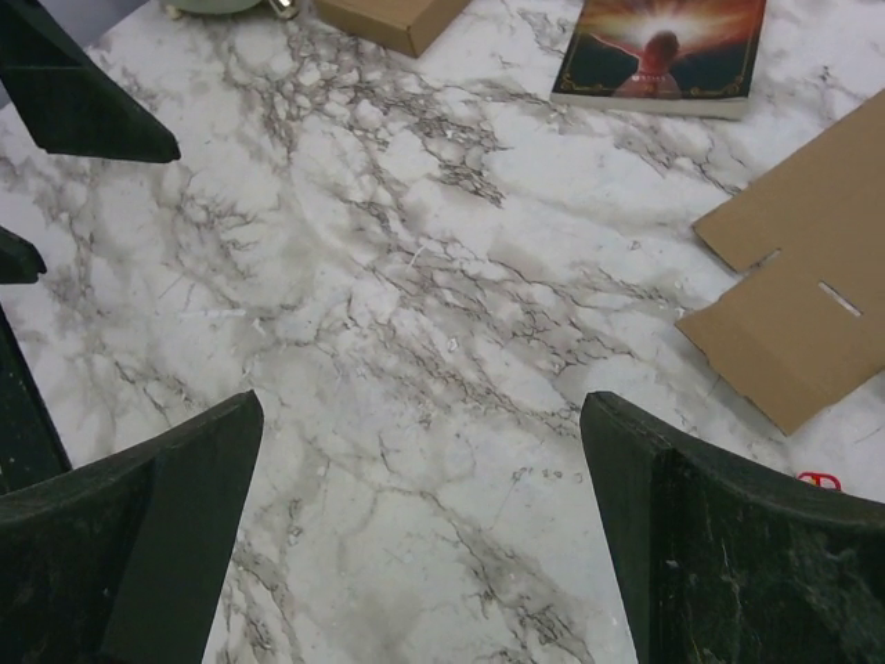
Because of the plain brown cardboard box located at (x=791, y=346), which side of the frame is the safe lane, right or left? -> left
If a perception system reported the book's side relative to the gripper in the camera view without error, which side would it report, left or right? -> right
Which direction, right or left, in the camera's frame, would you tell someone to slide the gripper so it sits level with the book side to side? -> right
